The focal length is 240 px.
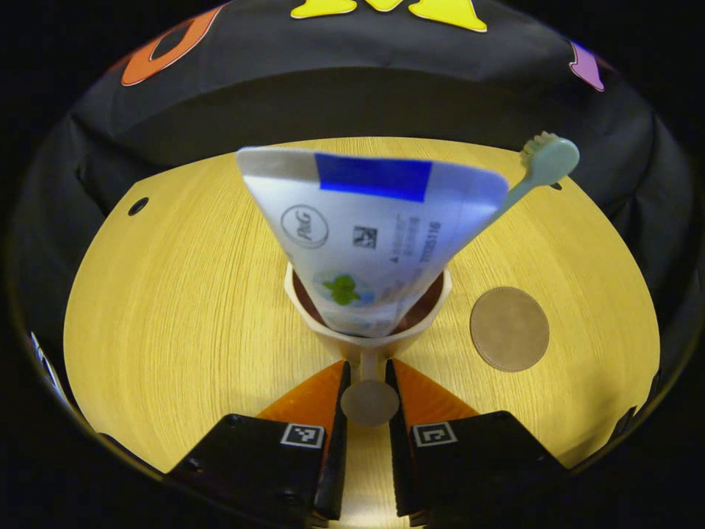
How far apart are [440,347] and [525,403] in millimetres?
106

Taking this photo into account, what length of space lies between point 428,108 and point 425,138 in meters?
0.08

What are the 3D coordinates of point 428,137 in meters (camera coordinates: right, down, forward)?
(0.144, -0.285, 0.383)

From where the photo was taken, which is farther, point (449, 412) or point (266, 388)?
point (266, 388)

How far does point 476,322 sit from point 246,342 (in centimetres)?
19.6

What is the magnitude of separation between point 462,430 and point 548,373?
168 mm

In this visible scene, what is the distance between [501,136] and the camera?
359 mm

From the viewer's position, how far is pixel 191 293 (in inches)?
7.92

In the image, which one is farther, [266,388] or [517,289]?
[517,289]

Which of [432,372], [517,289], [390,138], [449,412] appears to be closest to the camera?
[449,412]

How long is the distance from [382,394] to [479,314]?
135mm

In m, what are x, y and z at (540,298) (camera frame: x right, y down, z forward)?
(0.194, 0.039, 0.184)

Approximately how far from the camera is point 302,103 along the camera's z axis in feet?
1.00

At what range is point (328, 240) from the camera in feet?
0.19

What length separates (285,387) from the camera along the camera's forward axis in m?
0.15

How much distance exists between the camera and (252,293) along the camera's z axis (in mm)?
201

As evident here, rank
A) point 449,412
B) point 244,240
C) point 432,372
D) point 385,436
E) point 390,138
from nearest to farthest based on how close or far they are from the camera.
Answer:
point 449,412 < point 385,436 < point 432,372 < point 244,240 < point 390,138

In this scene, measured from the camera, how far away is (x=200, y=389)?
0.14m

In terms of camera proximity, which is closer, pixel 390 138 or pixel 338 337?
pixel 338 337

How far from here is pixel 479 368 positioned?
0.499 feet

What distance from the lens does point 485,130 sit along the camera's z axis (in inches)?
13.84

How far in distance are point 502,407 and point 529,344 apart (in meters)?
0.07

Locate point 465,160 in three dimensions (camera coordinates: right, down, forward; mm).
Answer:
(195, -211, 344)
